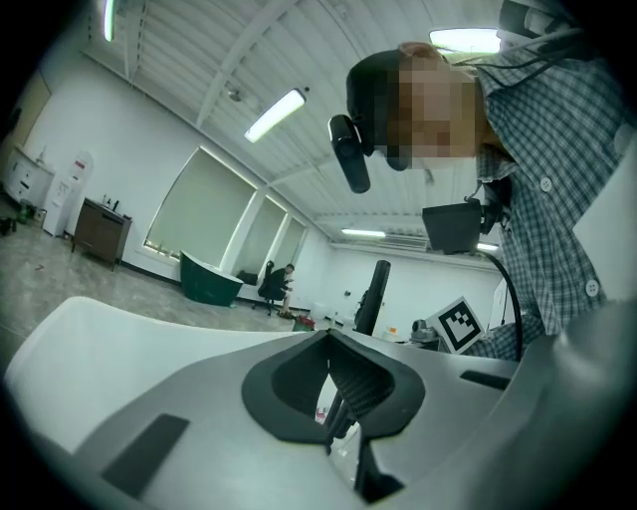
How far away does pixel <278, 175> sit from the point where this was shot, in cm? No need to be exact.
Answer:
about 366 cm
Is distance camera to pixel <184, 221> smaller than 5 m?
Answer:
yes
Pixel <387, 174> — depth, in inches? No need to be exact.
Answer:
about 100 in
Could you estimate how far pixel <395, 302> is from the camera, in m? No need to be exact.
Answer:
about 4.04 m
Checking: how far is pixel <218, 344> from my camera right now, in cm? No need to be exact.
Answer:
about 61 cm
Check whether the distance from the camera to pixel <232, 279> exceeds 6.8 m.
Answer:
no
